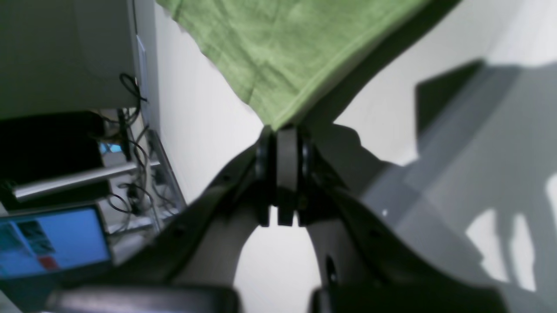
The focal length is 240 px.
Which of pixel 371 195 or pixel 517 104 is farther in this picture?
pixel 371 195

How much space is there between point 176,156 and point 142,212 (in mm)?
704

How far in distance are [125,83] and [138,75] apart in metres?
0.042

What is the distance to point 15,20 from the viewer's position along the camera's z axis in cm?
44.0

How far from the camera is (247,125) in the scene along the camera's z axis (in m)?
0.200

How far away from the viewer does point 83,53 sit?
1.733 ft

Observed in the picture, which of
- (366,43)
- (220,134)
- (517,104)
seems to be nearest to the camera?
(517,104)

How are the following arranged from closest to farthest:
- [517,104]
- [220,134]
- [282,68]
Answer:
[517,104]
[282,68]
[220,134]

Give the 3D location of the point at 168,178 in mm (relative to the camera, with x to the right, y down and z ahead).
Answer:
(-243, 42, 500)

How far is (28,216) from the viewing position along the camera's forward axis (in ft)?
1.976

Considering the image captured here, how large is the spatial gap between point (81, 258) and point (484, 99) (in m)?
1.060

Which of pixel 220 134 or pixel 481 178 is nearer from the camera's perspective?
pixel 481 178

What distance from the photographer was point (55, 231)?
66.0 cm

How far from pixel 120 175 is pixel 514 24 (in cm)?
128.4

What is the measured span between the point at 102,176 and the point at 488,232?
126.5 centimetres

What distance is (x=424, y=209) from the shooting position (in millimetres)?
95

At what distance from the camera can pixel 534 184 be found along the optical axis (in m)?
0.066

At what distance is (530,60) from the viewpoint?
0.061 m

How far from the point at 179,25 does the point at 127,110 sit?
0.636m

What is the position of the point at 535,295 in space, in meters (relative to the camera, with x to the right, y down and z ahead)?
(0.079, 0.043, 0.072)

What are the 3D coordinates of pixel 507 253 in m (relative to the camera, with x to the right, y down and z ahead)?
(0.073, 0.031, 0.075)

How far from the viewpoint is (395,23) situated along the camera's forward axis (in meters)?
0.084

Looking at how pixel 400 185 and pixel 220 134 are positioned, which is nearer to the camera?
pixel 400 185
